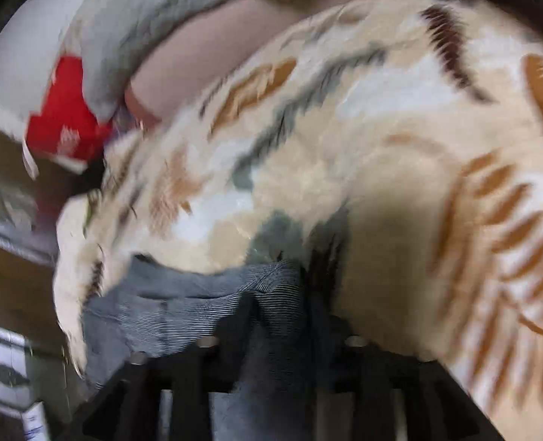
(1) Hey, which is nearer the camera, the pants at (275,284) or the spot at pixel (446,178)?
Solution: spot at pixel (446,178)
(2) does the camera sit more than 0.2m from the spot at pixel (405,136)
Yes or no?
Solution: no
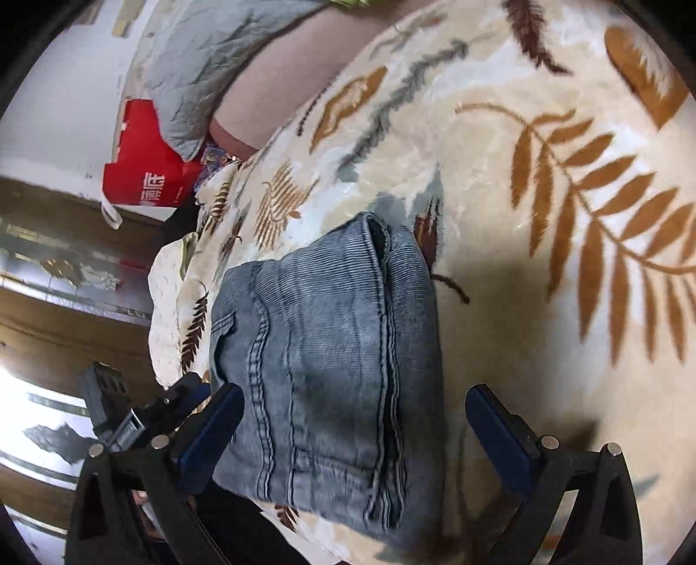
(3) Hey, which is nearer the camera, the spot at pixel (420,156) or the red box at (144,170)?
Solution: spot at pixel (420,156)
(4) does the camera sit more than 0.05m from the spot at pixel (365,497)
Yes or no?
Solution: yes
